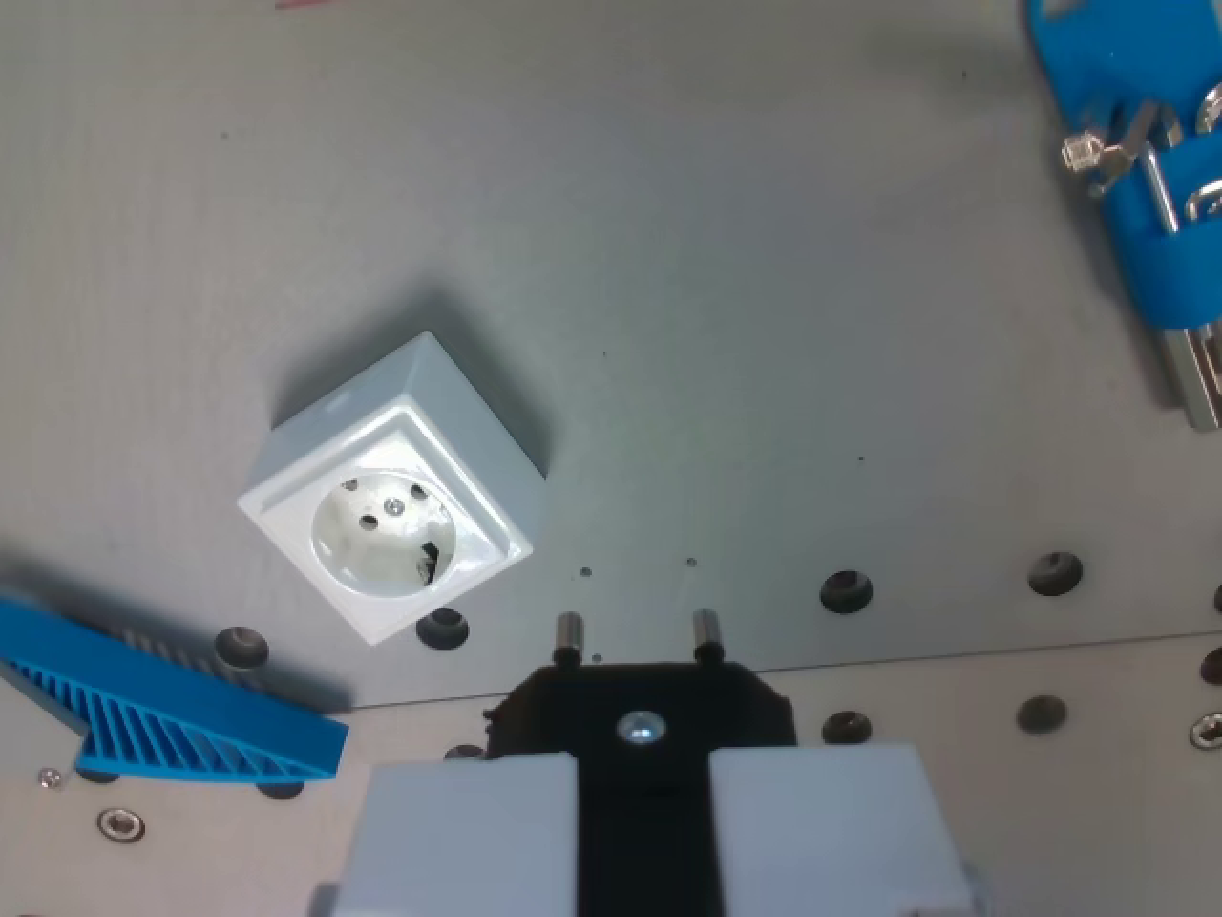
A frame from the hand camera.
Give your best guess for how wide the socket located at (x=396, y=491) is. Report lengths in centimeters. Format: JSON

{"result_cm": 7.2}

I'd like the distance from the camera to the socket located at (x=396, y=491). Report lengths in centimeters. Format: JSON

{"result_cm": 33.8}

